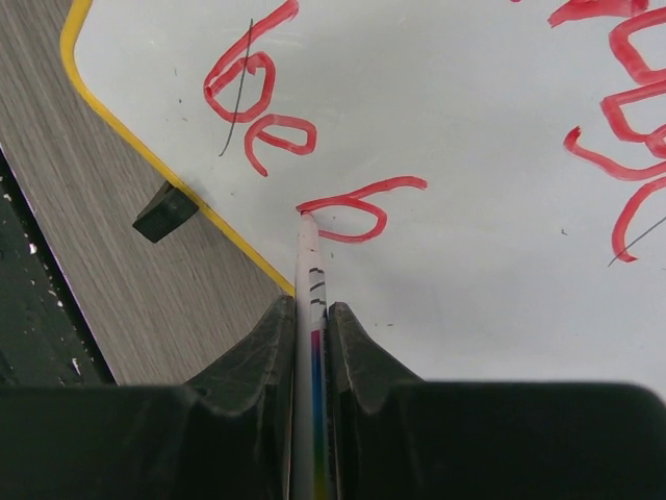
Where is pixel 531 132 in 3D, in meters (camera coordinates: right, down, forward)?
(0.059, -0.035, 0.136)

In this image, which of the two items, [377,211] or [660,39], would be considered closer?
[660,39]

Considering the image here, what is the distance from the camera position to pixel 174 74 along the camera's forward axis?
0.534 feet

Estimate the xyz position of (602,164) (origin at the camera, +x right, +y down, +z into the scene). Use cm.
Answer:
(8.1, -2.6, 13.7)

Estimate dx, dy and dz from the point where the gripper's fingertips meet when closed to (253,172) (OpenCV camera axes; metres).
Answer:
(-0.025, -0.051, 0.033)

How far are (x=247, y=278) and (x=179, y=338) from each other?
50 mm

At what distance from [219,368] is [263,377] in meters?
0.01

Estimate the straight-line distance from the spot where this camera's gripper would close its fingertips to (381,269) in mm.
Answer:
52

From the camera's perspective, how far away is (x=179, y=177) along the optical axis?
195mm

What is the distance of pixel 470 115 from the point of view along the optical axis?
13.5 centimetres

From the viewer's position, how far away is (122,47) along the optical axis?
0.533ft

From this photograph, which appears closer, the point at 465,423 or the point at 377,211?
the point at 465,423

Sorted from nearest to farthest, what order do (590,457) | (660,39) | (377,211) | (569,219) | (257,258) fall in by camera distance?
(590,457) → (660,39) → (569,219) → (377,211) → (257,258)

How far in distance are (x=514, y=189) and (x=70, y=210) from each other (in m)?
0.20

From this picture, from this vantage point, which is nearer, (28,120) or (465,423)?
(465,423)

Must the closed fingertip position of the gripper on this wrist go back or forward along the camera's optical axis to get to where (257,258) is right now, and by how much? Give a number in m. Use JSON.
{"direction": "forward", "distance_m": 0.061}

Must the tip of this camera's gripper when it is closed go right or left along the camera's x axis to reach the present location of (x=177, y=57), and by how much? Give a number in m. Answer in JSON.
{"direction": "left", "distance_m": 0.048}

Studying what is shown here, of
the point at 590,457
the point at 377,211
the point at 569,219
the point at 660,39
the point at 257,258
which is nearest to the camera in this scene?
the point at 590,457

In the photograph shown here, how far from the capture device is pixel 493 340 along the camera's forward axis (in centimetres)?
19.1

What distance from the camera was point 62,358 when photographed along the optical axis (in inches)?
9.30

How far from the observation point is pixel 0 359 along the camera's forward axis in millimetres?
229

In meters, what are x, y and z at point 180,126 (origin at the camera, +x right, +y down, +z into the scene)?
(-0.061, -0.049, 0.178)

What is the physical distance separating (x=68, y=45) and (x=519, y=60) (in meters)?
0.16

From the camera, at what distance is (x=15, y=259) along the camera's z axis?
22.1cm

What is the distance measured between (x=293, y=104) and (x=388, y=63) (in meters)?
0.04

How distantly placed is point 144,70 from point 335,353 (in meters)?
0.13

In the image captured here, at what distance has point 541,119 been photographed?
133 millimetres
